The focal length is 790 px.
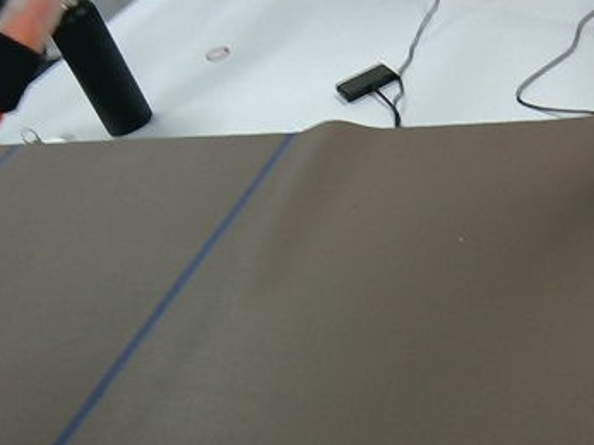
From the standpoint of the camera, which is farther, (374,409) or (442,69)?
(442,69)

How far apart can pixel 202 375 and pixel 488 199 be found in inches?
9.90

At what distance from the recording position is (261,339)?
0.572 m

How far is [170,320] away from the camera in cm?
62.8

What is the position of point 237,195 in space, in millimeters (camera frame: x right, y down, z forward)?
(-54, -24, 740)

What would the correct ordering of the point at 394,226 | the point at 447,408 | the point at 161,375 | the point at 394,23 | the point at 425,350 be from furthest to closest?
the point at 394,23 > the point at 394,226 > the point at 161,375 > the point at 425,350 > the point at 447,408

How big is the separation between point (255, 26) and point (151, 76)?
0.628 ft

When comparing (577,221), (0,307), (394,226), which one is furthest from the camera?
(0,307)

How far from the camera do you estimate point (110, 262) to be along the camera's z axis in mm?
727

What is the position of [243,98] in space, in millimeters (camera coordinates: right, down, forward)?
(-74, -176, 1162)

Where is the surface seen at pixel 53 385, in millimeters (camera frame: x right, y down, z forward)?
(-183, 125, 617)

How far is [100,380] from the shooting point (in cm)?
60.3

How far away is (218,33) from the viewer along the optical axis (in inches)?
55.38

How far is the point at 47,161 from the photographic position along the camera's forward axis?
0.950 m

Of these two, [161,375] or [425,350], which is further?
[161,375]

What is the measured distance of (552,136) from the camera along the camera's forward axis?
0.635 meters

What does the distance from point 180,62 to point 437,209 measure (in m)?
0.839

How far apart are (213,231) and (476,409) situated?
1.075 ft

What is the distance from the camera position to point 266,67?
3.996 ft

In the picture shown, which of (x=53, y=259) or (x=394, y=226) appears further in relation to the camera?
(x=53, y=259)

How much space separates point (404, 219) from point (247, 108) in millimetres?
558

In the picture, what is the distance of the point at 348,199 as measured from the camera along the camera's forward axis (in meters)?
0.670

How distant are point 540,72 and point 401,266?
0.463m
